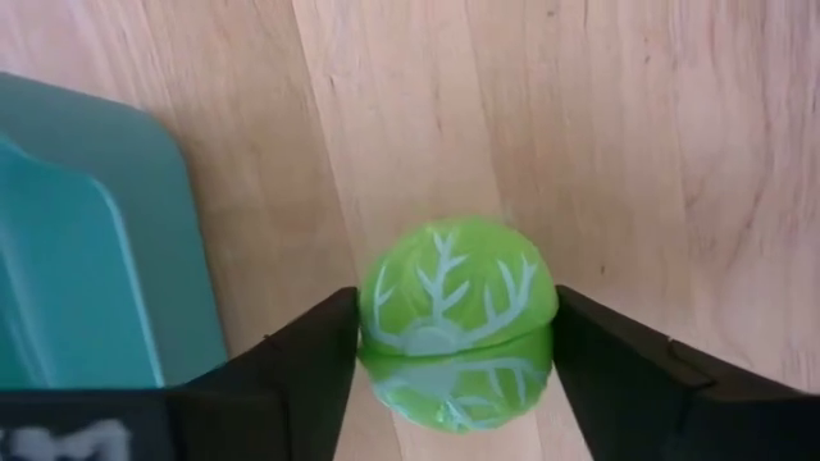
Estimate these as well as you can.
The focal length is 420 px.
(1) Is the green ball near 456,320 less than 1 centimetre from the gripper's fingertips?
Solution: no
